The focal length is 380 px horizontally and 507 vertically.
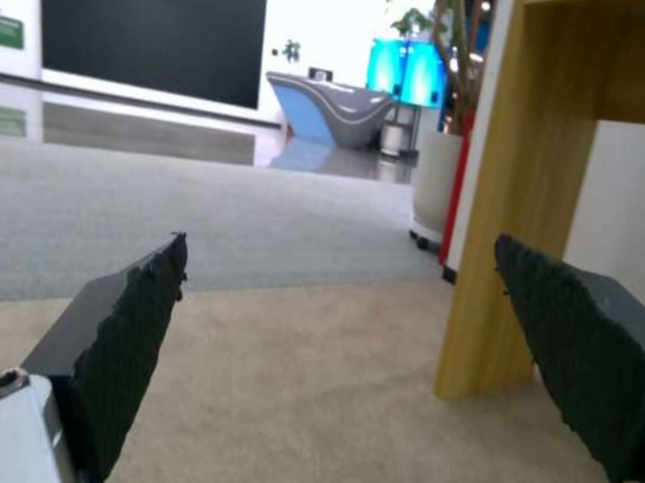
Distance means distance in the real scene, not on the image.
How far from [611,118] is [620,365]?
1102 mm

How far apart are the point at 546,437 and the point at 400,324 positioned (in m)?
0.460

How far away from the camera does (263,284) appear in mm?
1308

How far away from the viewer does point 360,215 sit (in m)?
2.479

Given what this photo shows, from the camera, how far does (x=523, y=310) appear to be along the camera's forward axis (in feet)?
0.364

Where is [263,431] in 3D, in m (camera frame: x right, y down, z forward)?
(-0.113, 0.273, 0.721)

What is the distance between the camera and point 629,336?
79mm

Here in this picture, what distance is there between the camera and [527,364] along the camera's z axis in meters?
1.073

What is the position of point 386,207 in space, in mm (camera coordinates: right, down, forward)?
(490, -196, 2914)

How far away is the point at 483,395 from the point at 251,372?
0.587 metres

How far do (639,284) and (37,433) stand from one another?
55.65 inches

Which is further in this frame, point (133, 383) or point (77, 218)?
point (77, 218)

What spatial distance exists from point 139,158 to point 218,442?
8.325 feet

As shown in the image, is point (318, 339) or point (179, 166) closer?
point (318, 339)

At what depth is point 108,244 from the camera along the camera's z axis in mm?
1349

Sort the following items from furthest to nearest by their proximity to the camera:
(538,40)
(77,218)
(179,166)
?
1. (179,166)
2. (77,218)
3. (538,40)

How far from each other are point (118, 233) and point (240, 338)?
776 millimetres

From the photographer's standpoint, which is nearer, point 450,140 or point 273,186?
point 450,140

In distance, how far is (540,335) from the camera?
10.3 cm

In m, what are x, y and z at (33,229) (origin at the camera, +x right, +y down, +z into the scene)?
(-1.030, -0.034, 1.327)

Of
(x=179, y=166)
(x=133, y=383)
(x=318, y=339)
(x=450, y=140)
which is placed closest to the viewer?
(x=133, y=383)

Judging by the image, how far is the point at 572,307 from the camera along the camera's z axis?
9.3 centimetres

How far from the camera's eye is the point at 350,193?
10.136 ft
